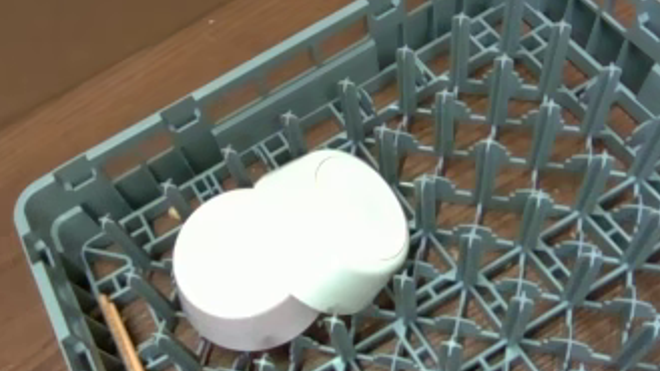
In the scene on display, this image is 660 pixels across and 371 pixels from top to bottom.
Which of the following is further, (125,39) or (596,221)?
(125,39)

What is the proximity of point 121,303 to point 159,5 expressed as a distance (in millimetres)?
314

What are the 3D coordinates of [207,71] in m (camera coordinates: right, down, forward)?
(-0.125, -0.116, 0.662)

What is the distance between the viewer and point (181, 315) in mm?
517

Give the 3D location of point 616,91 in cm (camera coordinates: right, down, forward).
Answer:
(23.6, -7.7, 56.3)

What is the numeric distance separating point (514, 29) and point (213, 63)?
0.950 feet

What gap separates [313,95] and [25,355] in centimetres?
33.4

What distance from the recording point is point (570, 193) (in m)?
0.526

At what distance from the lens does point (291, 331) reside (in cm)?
44.8

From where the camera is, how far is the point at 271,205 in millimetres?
438

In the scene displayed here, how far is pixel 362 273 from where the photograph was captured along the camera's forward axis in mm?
425

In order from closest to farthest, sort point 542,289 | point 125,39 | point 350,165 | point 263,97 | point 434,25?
point 350,165 < point 542,289 < point 263,97 < point 434,25 < point 125,39

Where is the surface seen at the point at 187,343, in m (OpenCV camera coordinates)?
(-0.115, 0.127, 0.508)

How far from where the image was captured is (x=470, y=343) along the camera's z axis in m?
0.474

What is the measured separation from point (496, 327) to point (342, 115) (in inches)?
8.98

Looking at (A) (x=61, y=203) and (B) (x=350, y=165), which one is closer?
(B) (x=350, y=165)

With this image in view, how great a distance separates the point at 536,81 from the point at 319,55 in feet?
0.625

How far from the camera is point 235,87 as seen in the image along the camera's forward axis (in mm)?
523

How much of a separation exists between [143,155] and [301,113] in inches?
5.61

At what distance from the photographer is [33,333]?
1.763ft

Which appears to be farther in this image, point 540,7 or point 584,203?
point 540,7

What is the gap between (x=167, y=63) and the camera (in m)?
0.676

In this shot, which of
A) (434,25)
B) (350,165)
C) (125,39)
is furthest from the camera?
(125,39)
